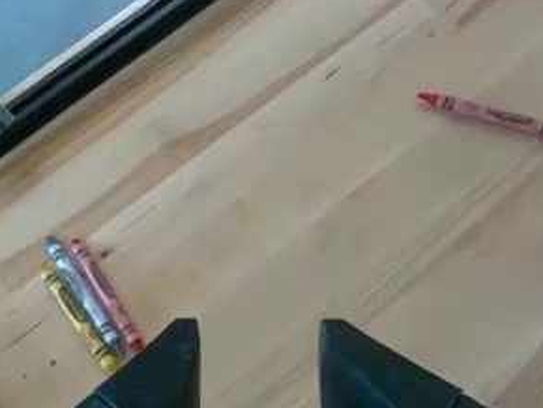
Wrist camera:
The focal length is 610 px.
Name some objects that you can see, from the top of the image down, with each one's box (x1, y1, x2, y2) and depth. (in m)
1. blue crayon: [43, 236, 124, 356], 0.395 m
2. red crayon: [69, 240, 144, 352], 0.396 m
3. yellow crayon: [41, 264, 118, 374], 0.369 m

